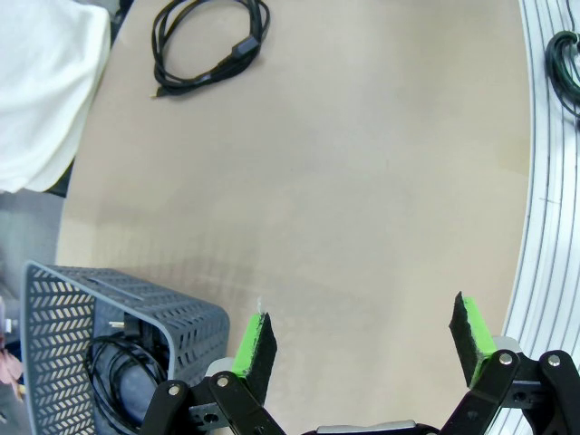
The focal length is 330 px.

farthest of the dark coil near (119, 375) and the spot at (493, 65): the dark coil near (119, 375)
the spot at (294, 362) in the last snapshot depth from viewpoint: 327 mm
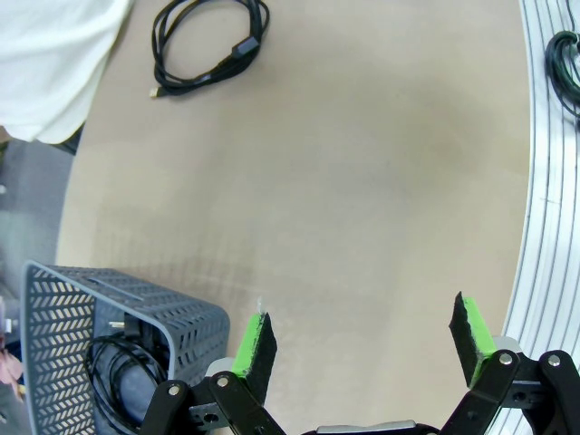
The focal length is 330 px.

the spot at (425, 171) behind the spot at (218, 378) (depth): 222 mm
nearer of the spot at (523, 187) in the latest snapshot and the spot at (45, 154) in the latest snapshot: the spot at (523, 187) in the latest snapshot
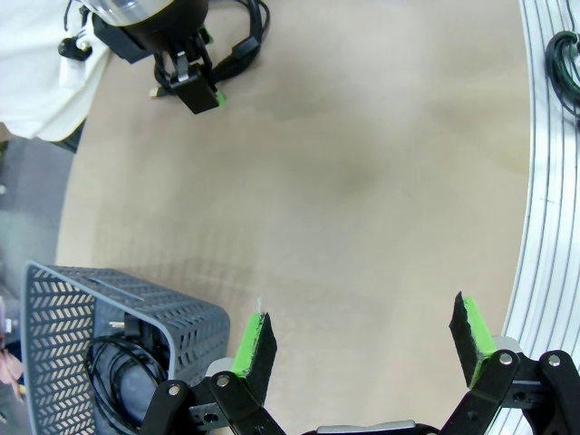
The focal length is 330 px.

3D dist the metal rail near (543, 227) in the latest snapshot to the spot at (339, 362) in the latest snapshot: 263 mm
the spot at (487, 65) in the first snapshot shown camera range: 303 mm
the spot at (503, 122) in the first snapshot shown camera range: 296 mm
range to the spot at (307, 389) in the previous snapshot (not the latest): 322 mm
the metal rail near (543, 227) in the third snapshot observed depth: 279 mm
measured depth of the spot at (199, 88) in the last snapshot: 271 mm
